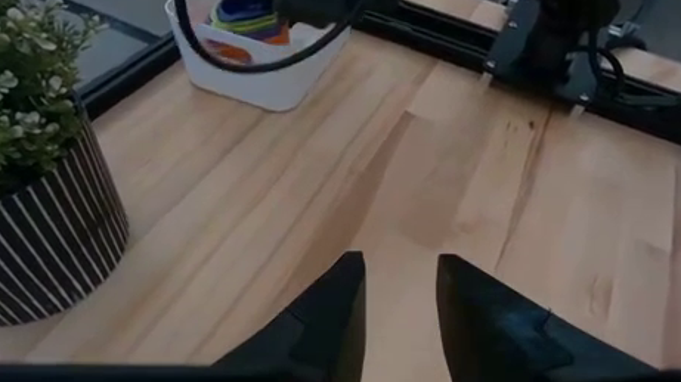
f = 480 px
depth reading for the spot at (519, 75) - 527 millimetres.
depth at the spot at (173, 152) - 442 millimetres.
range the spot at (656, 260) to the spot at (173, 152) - 438 millimetres.
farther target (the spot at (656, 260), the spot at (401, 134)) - The spot at (401, 134).
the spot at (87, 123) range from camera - 302 millimetres.
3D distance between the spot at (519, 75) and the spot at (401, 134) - 164 millimetres.
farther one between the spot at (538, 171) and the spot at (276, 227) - The spot at (538, 171).
